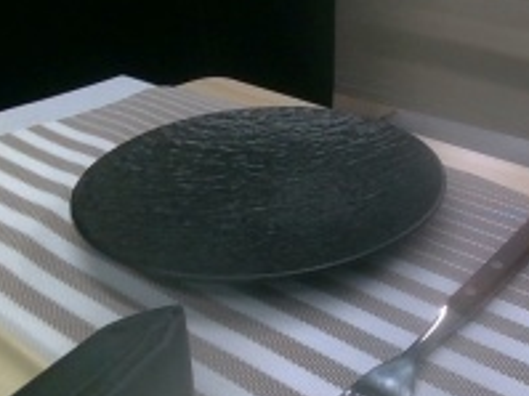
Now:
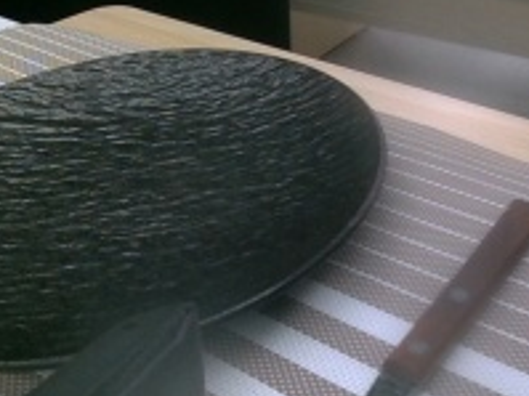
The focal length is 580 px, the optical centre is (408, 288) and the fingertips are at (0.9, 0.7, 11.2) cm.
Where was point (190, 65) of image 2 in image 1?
[297, 117]
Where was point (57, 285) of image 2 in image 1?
[224, 247]
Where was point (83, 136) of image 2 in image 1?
[224, 161]
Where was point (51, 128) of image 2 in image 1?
[202, 154]
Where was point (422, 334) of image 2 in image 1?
[472, 284]
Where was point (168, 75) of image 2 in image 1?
[282, 124]
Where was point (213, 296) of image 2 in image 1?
[330, 255]
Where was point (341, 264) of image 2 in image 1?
[412, 248]
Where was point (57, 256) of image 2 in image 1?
[219, 231]
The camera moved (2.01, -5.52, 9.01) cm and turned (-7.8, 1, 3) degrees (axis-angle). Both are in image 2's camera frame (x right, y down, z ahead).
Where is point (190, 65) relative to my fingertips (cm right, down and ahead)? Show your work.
Same point in image 1: (297, 117)
Lens distortion: small
Corrected for the turn = (297, 117) rotated by (7.8, -1, -3) degrees = (269, 33)
Disparity in x = 269 − 190 = 79 px
Pixels from centre = 269 − 408 = -139 px
Depth = (focal length × move right − pixels from centre × move ahead) / disparity = (580 × 2.01 − (-139) × 9.01) / 79 = (1165.8 − (-1252.39)) / 79 = 2418.19 / 79 = 30.6 cm
Right of the camera ≈ -11.6 cm
Down from the camera ≈ -11.9 cm
From the fingertips = (right, down, depth) − fingertips = (-11.6, -11.9, 30.6) − (0.9, 0.7, 11.2) = (-12.5, -12.6, 19.4) cm
Would the fingertips close on that exact spot? no
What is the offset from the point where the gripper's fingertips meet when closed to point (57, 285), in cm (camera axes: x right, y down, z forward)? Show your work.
Same point in image 1: (224, 247)
Lens distortion: small
Corrected for the turn = (224, 247) rotated by (7.8, -1, -3) degrees = (205, 176)
Disparity in x = 205 − 57 = 148 px
Pixels from centre = 205 − 408 = -203 px
Depth = (focal length × move right − pixels from centre × move ahead) / disparity = (580 × 2.01 − (-203) × 9.01) / 148 = (1165.8 − (-1829.03)) / 148 = 2994.83 / 148 = 20.2 cm
Right of the camera = (x − centre x) × depth / focal length = (57 − 408) × 20.2 / 580 = -12.2 cm
Down from the camera = (y − centre y) × depth / focal length = (285 − 288) × 20.2 / 580 = -0.1 cm
From the fingertips = (right, down, depth) − fingertips = (-12.2, -0.1, 20.2) − (0.9, 0.7, 11.2) = (-13.1, -0.8, 9.0) cm
Would the fingertips close on that exact spot? no
